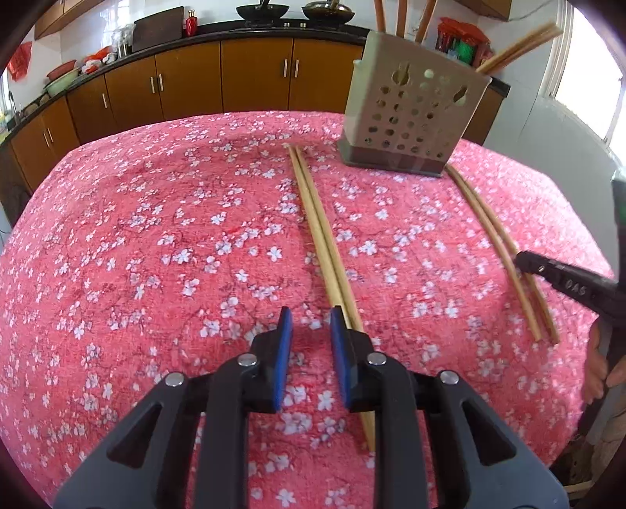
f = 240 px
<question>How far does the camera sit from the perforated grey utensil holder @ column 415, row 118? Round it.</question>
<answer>8 inches</answer>
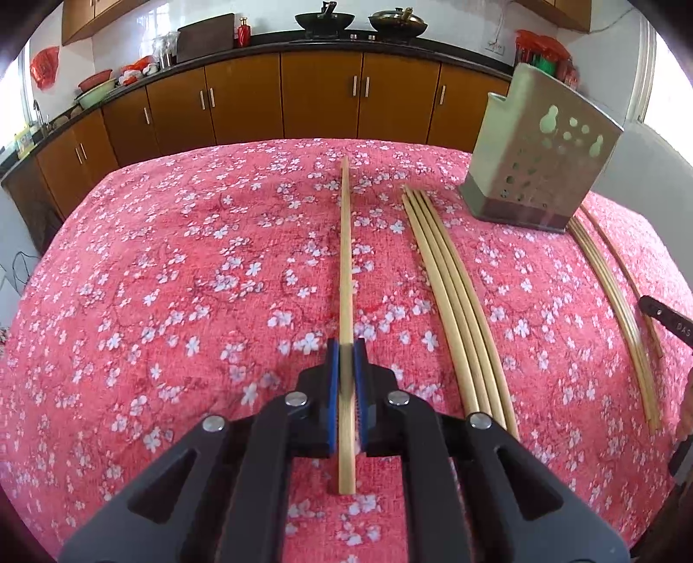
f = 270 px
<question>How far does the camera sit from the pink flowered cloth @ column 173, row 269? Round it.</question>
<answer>6 inches</answer>
